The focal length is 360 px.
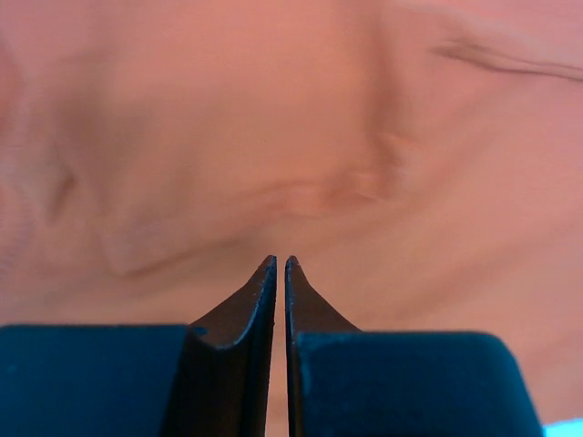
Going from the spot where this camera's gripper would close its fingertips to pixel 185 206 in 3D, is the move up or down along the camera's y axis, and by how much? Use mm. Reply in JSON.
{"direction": "up", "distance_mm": 32}

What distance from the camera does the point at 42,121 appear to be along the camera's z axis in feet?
0.496

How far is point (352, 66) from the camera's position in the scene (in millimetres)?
166

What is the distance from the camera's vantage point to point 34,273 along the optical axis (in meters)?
0.165

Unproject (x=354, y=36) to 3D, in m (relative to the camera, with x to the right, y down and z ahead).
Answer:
(0.027, -0.086, 0.163)

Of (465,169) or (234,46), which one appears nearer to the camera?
(234,46)

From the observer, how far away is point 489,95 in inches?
7.09

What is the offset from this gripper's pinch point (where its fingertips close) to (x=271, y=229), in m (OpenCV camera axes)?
(-0.005, -0.020, 0.030)

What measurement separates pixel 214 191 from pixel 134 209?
0.038 m

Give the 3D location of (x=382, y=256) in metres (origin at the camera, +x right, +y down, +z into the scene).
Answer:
(0.046, 0.019, 0.192)

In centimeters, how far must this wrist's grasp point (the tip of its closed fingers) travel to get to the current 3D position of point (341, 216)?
5.4

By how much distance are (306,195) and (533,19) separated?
14.2 centimetres

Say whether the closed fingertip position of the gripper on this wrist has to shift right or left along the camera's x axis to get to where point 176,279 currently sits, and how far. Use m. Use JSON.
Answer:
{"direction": "left", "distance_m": 0.052}

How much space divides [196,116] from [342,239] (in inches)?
3.67

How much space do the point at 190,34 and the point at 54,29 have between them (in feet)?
0.178

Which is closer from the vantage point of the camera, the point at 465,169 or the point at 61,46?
the point at 61,46

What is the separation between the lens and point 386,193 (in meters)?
0.184

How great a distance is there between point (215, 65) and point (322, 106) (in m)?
0.052

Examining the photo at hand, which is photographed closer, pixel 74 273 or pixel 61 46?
pixel 61 46

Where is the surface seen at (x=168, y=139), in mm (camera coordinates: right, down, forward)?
(-59, -37, 161)

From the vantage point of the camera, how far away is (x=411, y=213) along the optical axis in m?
0.189

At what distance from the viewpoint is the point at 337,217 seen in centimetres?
18.3

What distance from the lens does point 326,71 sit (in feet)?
0.542

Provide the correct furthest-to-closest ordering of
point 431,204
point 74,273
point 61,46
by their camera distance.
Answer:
point 431,204, point 74,273, point 61,46

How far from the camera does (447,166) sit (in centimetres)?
18.6

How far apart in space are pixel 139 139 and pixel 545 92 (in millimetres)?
205

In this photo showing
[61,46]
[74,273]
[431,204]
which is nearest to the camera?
[61,46]
